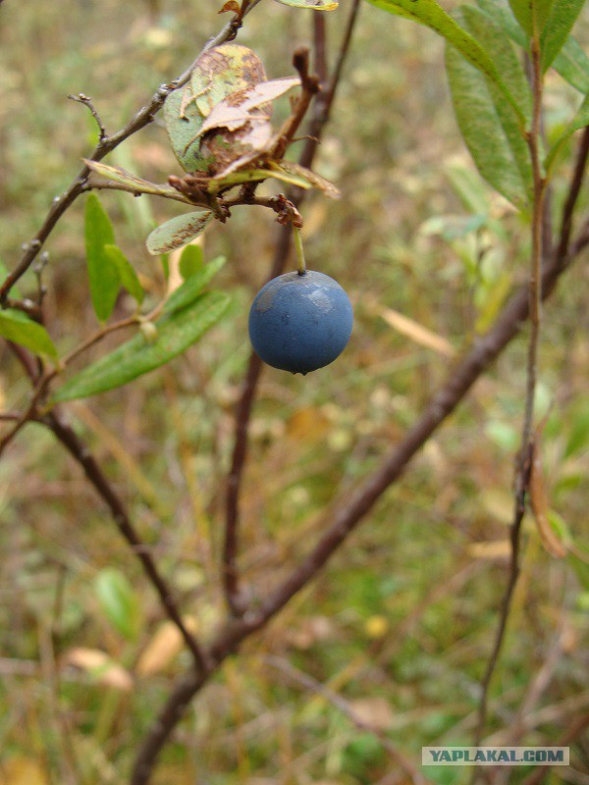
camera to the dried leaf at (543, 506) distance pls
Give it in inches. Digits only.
5

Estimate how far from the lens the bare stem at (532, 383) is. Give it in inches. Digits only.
4

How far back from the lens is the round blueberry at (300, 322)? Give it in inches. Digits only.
4

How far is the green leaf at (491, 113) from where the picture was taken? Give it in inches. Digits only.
5

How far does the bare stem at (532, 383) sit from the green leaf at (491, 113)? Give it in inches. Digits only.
1

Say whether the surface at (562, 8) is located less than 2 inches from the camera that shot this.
nope

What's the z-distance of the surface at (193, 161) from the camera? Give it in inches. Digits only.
3

